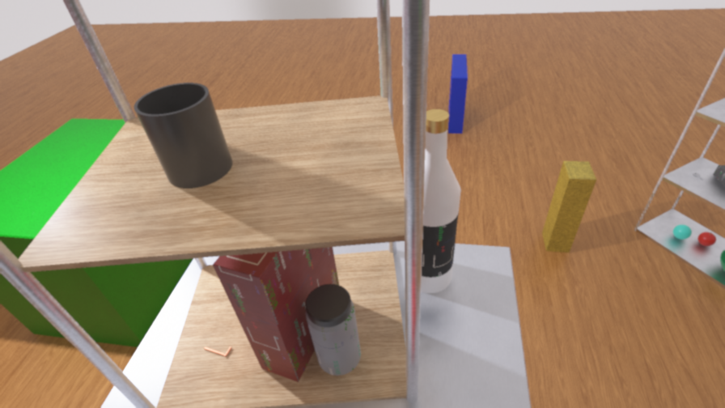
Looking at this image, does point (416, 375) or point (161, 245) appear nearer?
point (161, 245)

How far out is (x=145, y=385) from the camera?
582 mm

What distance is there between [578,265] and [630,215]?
1.518 feet

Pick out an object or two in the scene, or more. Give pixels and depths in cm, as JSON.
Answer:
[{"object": "bottle", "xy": [438, 206], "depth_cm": 54.3}, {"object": "jar", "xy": [333, 329], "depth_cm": 49.0}, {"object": "mug", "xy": [185, 133], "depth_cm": 37.8}]

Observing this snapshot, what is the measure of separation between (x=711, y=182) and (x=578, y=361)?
36.79 inches

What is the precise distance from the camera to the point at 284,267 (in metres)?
0.461

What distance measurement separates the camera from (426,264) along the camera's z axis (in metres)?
0.620

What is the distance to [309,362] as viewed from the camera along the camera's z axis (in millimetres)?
583

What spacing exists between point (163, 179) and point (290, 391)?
12.76 inches

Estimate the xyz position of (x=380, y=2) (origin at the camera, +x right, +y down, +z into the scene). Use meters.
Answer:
(0.020, -0.225, 0.459)

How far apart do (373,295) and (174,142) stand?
398 millimetres

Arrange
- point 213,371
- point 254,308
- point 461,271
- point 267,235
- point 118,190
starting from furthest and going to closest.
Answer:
1. point 461,271
2. point 213,371
3. point 254,308
4. point 118,190
5. point 267,235

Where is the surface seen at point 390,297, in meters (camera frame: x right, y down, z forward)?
(0.045, 0.149, 0.656)

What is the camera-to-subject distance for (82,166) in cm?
153.9

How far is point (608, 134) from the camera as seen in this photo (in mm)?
2536

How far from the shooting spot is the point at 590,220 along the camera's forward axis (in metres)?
1.994

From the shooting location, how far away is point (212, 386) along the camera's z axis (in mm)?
567

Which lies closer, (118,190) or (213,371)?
(118,190)
